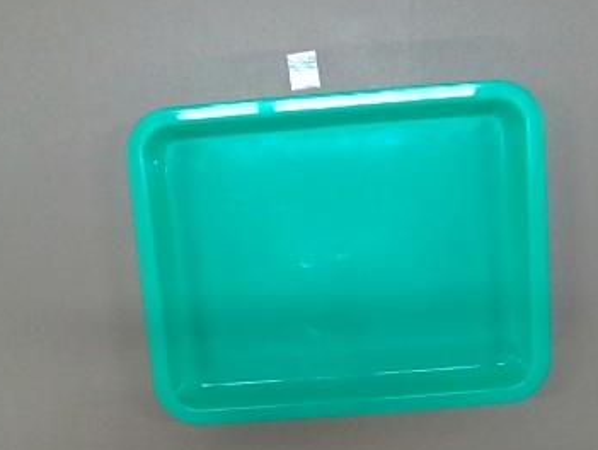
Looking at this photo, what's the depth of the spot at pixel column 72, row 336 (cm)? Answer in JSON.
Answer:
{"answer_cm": 57.8}
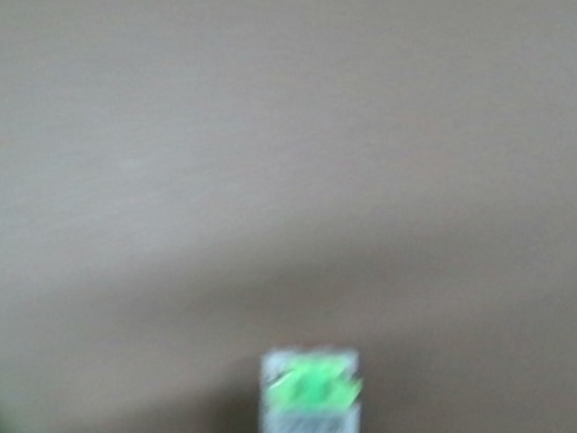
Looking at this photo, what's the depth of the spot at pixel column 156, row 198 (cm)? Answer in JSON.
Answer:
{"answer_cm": 28.9}
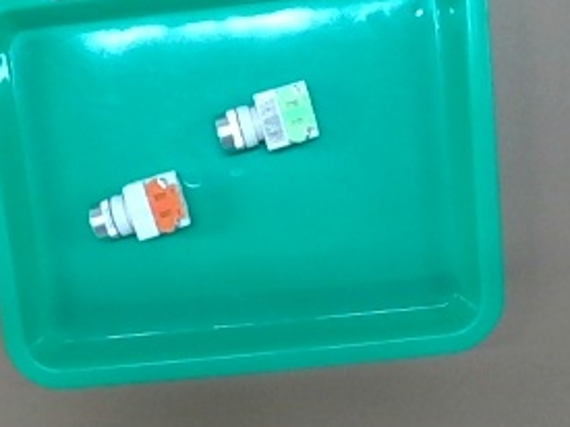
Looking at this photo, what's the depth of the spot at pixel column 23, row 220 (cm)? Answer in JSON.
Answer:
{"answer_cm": 52.8}
